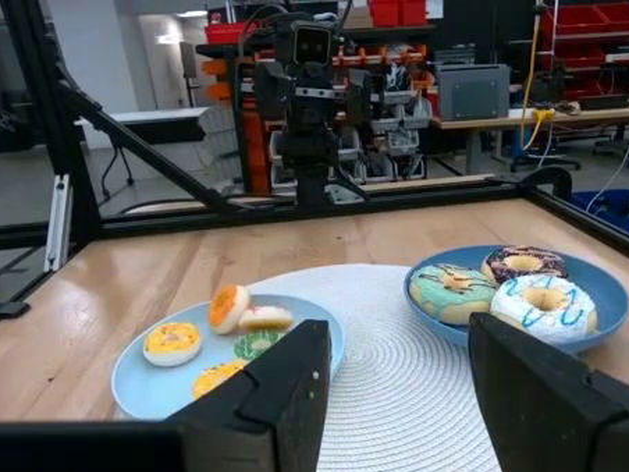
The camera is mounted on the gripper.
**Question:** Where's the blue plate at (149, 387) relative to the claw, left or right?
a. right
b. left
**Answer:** b

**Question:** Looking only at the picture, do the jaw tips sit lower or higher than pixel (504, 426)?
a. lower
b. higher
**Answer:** b

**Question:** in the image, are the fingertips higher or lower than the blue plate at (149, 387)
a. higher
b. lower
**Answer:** a

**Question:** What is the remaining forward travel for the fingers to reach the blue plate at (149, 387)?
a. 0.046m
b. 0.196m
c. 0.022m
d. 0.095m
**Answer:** b

